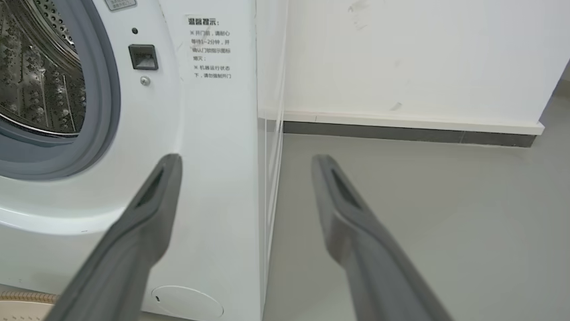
Prompt: I'd like the distance from the camera to the spot at pixel (212, 179). Measure in cm.
Response: 32.5

Prompt: The spot at pixel (503, 140): how much farther than the spot at pixel (224, 78), in cm?
Response: 71.8

Prompt: For this image, determine the depth of the spot at pixel (55, 45). Measure in cm.
Response: 66.7

